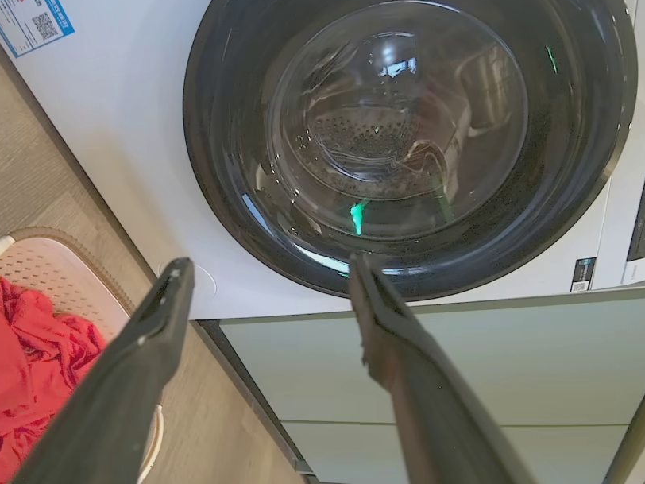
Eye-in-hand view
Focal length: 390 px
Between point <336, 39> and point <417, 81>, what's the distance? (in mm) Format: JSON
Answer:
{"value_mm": 102}
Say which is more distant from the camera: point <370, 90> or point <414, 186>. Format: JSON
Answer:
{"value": "point <414, 186>"}
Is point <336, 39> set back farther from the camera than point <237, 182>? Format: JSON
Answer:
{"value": false}
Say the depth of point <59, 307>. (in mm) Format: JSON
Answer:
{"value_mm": 466}
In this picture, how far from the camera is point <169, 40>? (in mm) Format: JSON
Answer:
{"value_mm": 415}
